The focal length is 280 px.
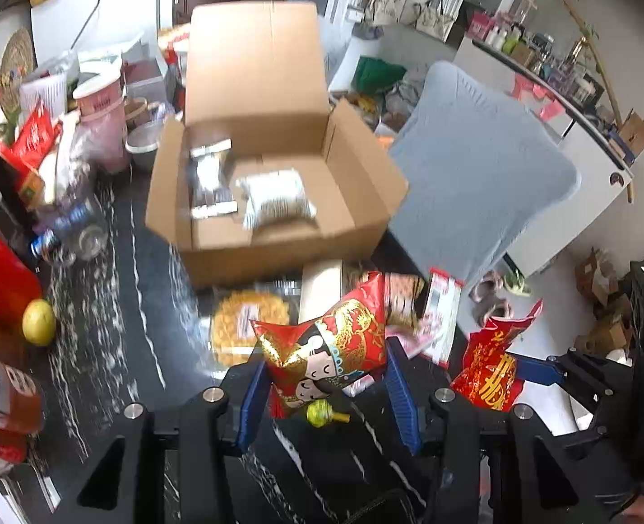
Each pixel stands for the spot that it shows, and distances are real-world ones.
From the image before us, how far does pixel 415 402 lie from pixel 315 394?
43 mm

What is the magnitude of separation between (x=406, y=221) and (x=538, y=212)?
0.33 m

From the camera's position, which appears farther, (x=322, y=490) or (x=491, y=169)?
(x=491, y=169)

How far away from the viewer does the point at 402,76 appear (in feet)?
5.60

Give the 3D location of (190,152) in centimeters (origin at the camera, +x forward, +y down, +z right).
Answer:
(38.1, -17.4, -20.8)

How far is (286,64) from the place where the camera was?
1.211 ft

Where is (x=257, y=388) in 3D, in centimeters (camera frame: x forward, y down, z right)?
(8.1, 4.1, -2.1)

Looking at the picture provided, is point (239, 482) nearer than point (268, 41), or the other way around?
point (239, 482)

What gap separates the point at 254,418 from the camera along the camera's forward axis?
0.07m

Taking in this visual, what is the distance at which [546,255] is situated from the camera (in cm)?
121.0

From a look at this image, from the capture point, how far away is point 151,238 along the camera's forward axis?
335 millimetres

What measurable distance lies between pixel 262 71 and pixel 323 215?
0.849 feet

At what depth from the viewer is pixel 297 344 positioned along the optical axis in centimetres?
9.9

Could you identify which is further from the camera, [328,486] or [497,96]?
[497,96]

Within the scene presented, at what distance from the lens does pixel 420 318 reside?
13.75 inches

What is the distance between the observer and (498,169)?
0.51 metres

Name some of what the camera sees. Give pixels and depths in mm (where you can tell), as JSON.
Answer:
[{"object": "table", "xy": [115, 339], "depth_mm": 254}, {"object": "open cardboard box", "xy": [278, 240]}, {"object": "silver-edged packet", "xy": [210, 181], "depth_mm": 353}, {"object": "yellow lemon", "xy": [39, 323]}, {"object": "grey textured cushion", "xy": [476, 172], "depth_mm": 543}, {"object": "yellow stick", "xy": [323, 414], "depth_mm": 242}]

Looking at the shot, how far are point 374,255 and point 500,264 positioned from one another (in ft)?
4.80
